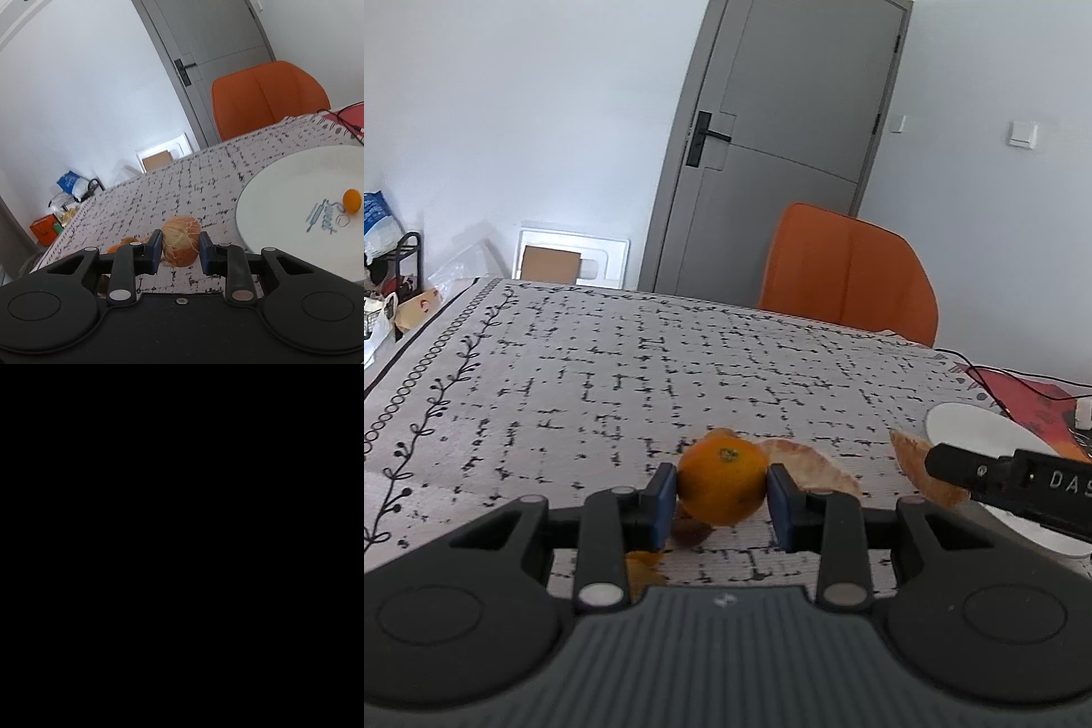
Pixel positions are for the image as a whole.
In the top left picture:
<question>Let me know the depth of the peeled tangerine located at (180, 242).
1) 0.12 meters 2) 0.07 meters</question>
<answer>1</answer>
<question>What's the distance from my viewpoint to the small orange fruit located at (352, 201)?
1) 1.65 meters 2) 0.76 meters 3) 0.35 meters 4) 0.16 meters</question>
<answer>4</answer>
<question>does the white plate located at (282, 196) sit further than 0.1 meters away from the lens
1) No 2) Yes</question>
<answer>2</answer>
<question>Relative to the camera, is the spot at pixel (49, 105) farther off than the spot at pixel (257, 194)?
1) Yes 2) No</question>
<answer>1</answer>
<question>camera to the spot at pixel (26, 221) distance pls
1) 2.11 meters 2) 3.10 meters</question>
<answer>1</answer>
<question>Tell me how far into the scene the spot at pixel (86, 137) sits, measured from the camera.
1) 3.37 meters 2) 0.47 meters 3) 1.75 meters 4) 0.91 meters</question>
<answer>3</answer>
<question>Please identify which of the spot at pixel (303, 103) and the spot at pixel (78, 184) is nearest the camera.
1) the spot at pixel (303, 103) 2) the spot at pixel (78, 184)</question>
<answer>1</answer>
<question>Camera distance of the spot at pixel (67, 140)?
1) 1.76 meters 2) 3.18 meters</question>
<answer>1</answer>
